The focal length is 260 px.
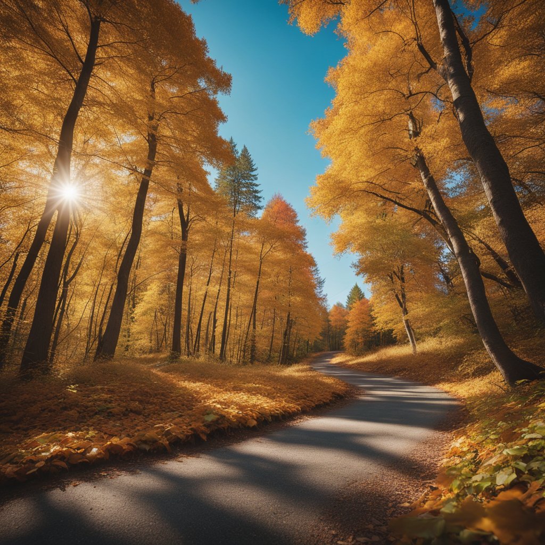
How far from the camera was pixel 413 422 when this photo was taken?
5.10m

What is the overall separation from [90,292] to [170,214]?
21.9 feet

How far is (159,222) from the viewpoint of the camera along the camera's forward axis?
13.6 meters

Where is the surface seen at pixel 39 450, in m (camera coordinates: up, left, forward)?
(-2.03, 2.66, 2.99)

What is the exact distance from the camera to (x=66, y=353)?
14969 millimetres

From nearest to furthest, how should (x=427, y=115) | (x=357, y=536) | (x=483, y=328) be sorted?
(x=357, y=536) < (x=483, y=328) < (x=427, y=115)

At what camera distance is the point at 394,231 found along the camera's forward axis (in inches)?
540

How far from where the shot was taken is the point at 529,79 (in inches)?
261

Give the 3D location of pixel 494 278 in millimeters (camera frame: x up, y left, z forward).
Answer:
(-238, -8637, 10188)

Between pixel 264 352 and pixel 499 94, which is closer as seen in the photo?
pixel 499 94

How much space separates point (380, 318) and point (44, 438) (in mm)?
19467

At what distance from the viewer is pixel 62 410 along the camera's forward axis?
14.1 ft

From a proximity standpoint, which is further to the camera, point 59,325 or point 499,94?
point 59,325

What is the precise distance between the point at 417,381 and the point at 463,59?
11.7m

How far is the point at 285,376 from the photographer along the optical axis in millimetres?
10336

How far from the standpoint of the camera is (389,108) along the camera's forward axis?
737cm

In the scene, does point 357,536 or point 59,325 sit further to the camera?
point 59,325

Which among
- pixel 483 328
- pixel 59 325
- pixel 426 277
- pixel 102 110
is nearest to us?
pixel 483 328

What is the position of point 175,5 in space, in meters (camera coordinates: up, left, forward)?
(6.82, 2.46, 6.67)

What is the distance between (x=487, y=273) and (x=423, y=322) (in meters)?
4.75

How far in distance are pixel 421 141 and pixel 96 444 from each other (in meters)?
8.80

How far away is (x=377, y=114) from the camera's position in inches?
289

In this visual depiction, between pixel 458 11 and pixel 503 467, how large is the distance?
9.76 metres
